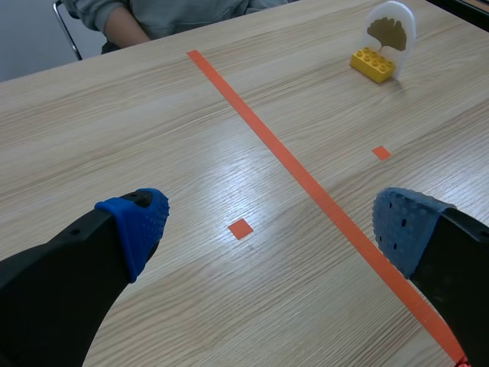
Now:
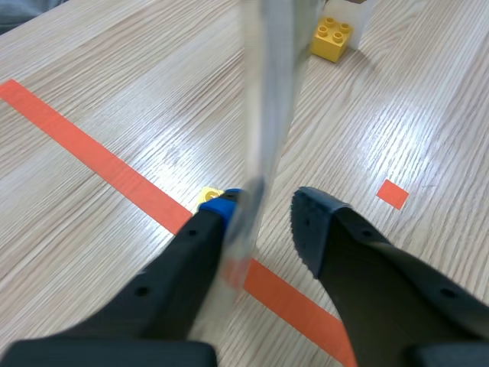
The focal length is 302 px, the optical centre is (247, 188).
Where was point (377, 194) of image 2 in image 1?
[371, 150]
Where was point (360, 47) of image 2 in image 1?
[399, 79]
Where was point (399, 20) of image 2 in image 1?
[435, 70]
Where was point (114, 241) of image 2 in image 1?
[226, 129]
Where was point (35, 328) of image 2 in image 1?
[183, 149]
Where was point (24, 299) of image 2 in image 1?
[181, 138]
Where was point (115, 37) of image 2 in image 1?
[253, 42]
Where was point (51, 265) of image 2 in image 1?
[195, 130]
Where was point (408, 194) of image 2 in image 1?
[390, 156]
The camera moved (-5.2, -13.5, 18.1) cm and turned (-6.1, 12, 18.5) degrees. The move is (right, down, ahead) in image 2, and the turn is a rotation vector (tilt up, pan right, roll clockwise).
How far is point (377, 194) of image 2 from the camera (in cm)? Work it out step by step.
In image 1: (371, 150)
Lens distortion: small
With the camera's turn undone = (371, 150) rotated by (6.1, -12, -18.5) degrees = (283, 94)
Shift in y = 94 - 194 = -100 px
Pixels from centre = 94 - 188 = -94 px
Depth = (focal length * move down - pixels from centre * move ahead) / shift = (302 * (-13.5) - (-94) * 18.1) / (-100) = (-4077 - (-1701.4)) / (-100) = -2375.6 / (-100) = 23.8 cm
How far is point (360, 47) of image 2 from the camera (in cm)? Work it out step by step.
In image 1: (399, 79)
Lens distortion: small
With the camera's turn undone = (399, 79) rotated by (6.1, -12, -18.5) degrees = (287, 17)
Shift in x = 287 - 360 = -73 px
Pixels from centre = 287 - 247 = 40 px
Depth = (focal length * move right - pixels from centre * move ahead) / shift = (302 * (-5.2) - 40 * 18.1) / (-73) = (-1570.4 - 724) / (-73) = -2294.4 / (-73) = 31.4 cm
